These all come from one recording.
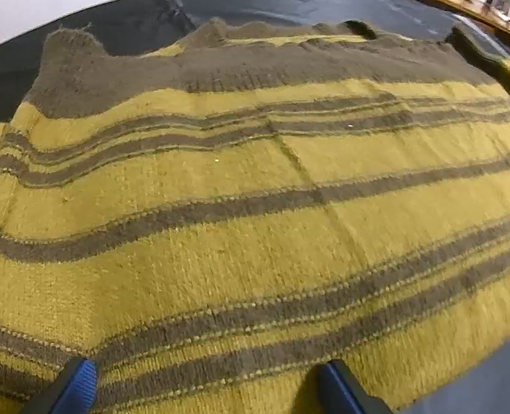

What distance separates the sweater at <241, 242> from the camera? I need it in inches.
approx. 4.7 inches
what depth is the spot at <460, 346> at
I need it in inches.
approx. 3.9 inches
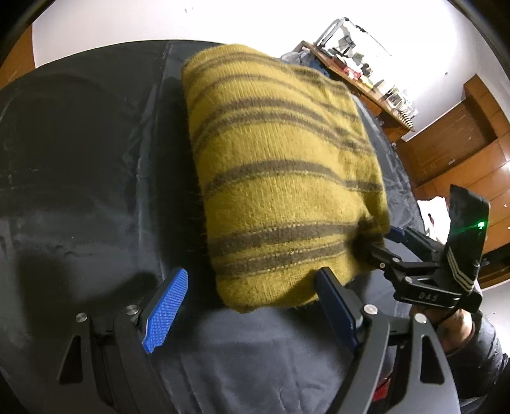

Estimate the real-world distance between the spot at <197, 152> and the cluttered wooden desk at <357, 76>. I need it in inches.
approx. 70.7 inches
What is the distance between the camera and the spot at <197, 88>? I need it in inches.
approx. 5.4 inches
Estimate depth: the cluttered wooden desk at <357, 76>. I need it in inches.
approx. 45.8 inches
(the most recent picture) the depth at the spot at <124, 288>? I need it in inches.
approx. 4.6 inches
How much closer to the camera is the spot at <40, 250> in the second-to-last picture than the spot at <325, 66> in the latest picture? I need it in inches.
39.5 inches
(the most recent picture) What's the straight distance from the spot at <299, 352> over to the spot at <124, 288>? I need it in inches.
approx. 6.7 inches
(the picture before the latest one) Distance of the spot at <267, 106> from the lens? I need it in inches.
approx. 6.6 inches
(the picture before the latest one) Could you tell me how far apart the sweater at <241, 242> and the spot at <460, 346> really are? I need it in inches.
approx. 3.7 inches
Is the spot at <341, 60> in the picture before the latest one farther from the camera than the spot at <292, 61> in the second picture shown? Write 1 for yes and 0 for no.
0
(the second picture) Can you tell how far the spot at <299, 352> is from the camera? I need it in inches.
approx. 6.1 inches
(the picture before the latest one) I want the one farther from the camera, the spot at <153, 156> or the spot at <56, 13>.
the spot at <56, 13>
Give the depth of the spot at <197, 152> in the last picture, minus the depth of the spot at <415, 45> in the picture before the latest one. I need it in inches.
-5.7 inches
